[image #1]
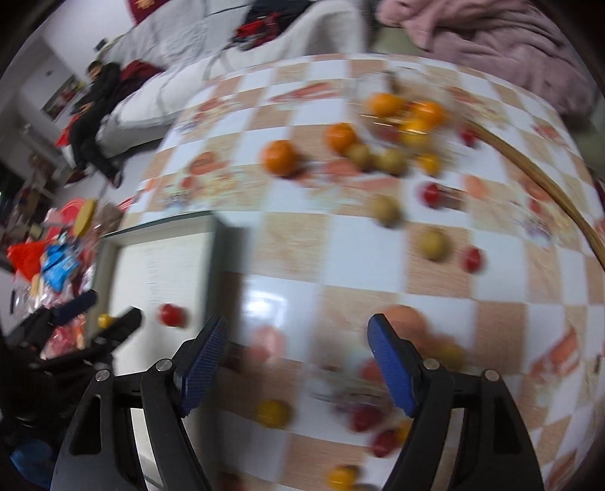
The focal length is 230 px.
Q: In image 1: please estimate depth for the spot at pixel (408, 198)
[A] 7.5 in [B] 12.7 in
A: A
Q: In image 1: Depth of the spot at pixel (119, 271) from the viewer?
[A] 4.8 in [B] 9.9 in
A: B
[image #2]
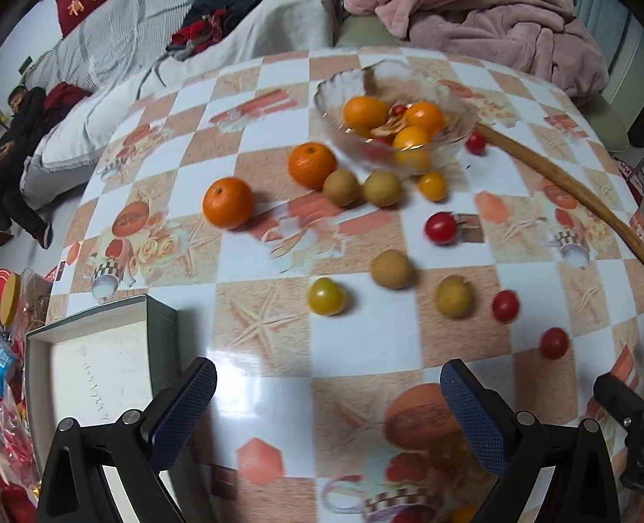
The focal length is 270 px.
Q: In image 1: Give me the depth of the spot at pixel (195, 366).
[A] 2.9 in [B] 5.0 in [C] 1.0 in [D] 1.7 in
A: A
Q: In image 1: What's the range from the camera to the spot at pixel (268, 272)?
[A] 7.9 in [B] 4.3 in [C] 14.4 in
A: A
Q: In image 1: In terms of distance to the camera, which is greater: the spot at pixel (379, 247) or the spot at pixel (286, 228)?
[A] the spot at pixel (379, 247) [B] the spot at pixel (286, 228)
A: B
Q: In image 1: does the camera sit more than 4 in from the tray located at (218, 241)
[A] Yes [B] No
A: A
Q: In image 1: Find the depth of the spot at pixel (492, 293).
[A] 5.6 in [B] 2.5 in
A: A
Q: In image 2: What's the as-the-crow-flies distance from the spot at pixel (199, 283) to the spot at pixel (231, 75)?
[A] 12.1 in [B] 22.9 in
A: A
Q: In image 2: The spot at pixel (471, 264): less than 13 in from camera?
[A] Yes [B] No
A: A
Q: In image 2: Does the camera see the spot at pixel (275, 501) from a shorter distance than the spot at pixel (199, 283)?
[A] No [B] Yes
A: B
